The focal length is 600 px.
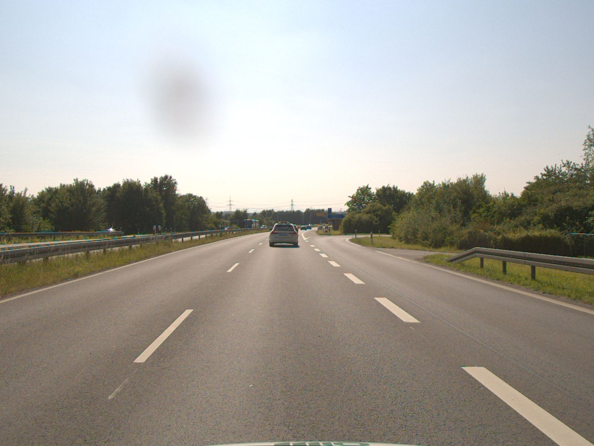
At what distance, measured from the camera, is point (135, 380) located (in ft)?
19.5

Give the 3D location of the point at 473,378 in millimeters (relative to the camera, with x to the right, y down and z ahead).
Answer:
(1784, 1492, 6093)

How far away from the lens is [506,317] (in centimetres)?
1009

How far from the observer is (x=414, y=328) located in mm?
8884

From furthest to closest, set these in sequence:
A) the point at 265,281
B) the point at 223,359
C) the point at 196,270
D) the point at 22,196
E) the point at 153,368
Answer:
the point at 22,196 → the point at 196,270 → the point at 265,281 → the point at 223,359 → the point at 153,368

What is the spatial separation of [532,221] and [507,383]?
44.3m

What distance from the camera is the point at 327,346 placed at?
7.59 meters

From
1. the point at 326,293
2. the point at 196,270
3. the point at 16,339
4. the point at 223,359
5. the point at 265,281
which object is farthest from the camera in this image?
the point at 196,270

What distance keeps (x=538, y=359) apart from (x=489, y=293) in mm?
6841

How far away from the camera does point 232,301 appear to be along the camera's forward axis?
11667 mm

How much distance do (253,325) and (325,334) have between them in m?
1.26

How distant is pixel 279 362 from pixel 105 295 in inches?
273

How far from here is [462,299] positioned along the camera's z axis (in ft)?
40.7

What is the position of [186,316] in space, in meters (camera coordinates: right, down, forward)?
(-1.78, 1.45, 9.71)

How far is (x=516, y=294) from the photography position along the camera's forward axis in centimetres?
1351

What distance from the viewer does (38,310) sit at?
10124 millimetres

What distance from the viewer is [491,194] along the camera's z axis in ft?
193

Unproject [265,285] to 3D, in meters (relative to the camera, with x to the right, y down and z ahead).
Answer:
(-0.76, 1.44, 14.49)

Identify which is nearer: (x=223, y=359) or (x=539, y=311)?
(x=223, y=359)

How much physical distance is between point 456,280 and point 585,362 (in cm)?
999

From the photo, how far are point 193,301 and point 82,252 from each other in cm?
989

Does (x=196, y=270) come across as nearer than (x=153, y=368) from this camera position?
No
